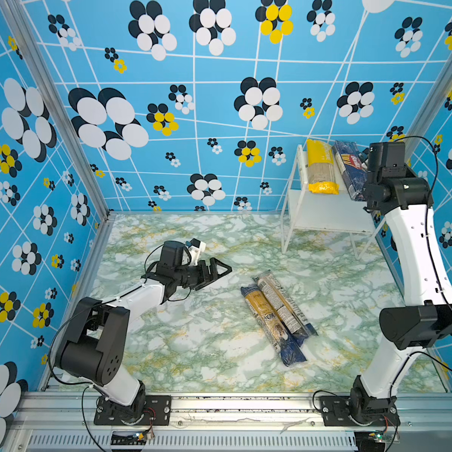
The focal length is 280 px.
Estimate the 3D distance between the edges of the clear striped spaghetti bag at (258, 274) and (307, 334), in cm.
25.1
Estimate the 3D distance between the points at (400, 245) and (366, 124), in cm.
61.4
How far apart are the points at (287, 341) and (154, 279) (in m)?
0.45
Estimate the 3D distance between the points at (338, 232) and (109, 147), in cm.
95.9
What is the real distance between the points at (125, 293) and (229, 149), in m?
0.68
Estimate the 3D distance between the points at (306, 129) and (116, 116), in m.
0.65
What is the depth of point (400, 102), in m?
0.90
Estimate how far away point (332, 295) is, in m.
0.97
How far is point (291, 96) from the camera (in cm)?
88.9
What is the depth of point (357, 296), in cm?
97.0
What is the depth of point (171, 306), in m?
0.95
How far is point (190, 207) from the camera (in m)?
1.25
